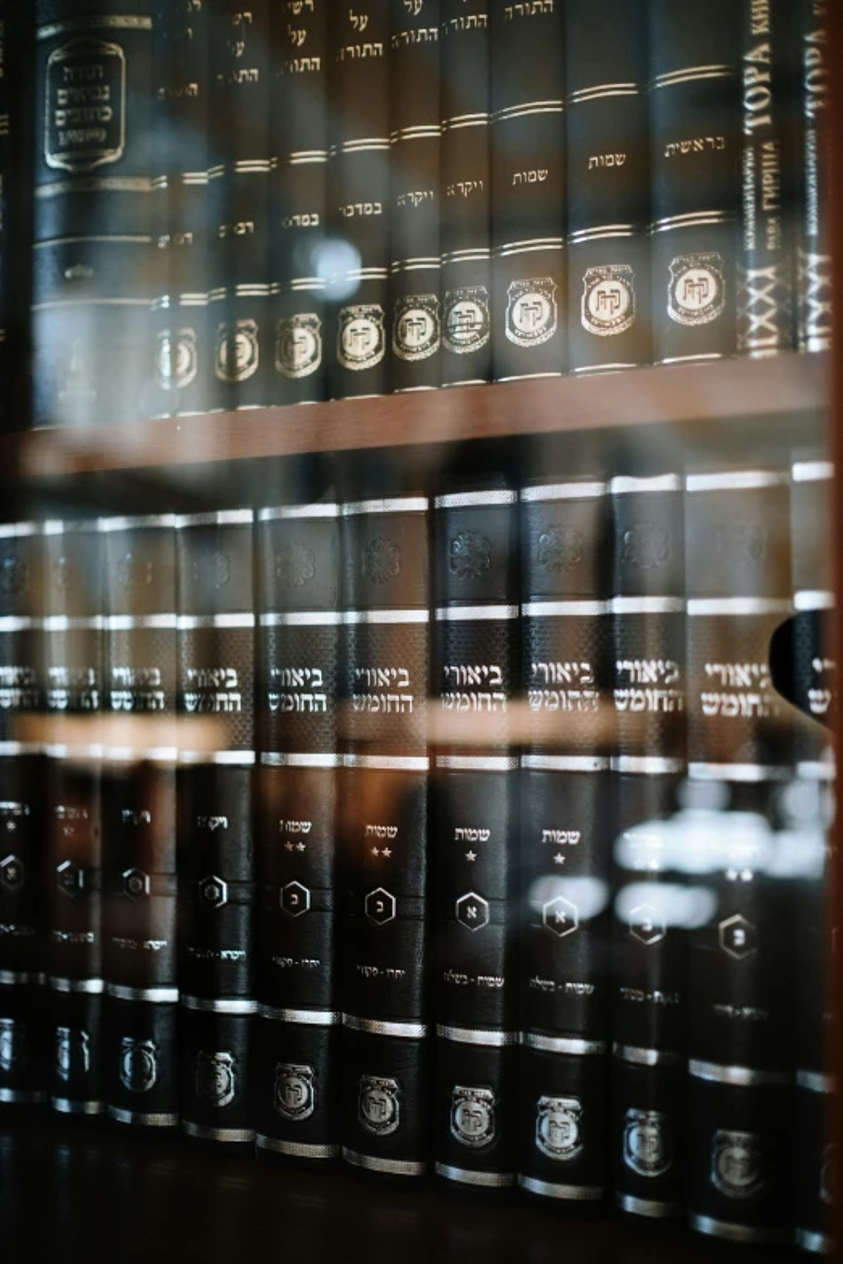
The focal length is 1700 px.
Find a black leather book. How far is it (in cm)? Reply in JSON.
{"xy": [738, 845], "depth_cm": 64.4}
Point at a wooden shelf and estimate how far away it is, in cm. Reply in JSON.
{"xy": [438, 418], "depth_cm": 67.0}
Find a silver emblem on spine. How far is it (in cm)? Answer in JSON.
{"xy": [84, 105], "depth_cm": 74.0}
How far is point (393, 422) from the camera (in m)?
0.674
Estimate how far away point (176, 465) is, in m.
0.709
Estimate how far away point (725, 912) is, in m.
0.646
